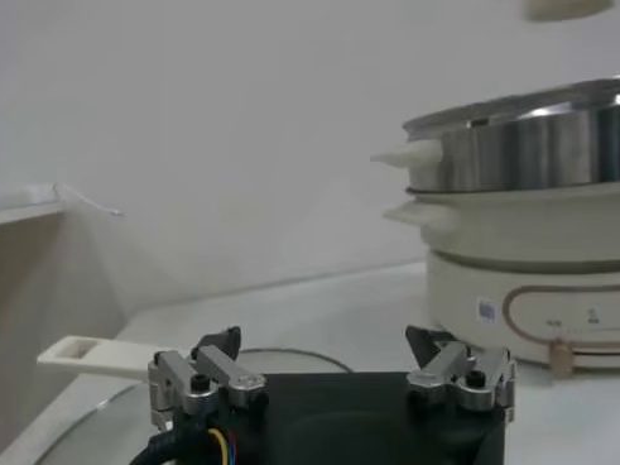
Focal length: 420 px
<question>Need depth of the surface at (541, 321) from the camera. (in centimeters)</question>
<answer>33.0 centimeters</answer>
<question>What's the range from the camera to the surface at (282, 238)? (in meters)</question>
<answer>0.746 meters</answer>
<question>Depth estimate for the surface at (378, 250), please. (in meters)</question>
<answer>0.752 meters</answer>
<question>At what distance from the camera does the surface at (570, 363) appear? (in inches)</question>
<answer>12.5 inches</answer>
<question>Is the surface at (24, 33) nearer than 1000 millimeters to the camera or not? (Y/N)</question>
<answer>Y</answer>
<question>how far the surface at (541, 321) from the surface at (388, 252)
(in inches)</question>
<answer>16.8 inches</answer>
